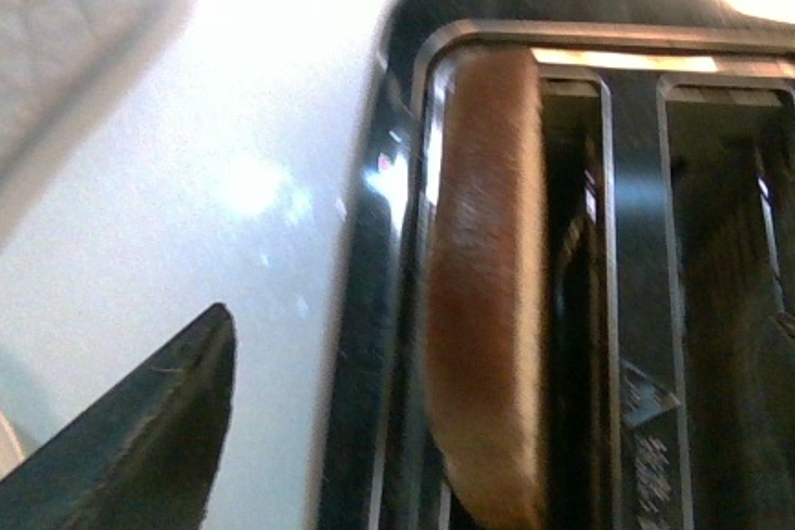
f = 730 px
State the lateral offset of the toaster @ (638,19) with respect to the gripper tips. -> right 5.0 centimeters
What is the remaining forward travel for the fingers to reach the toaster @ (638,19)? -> about 12.8 centimeters
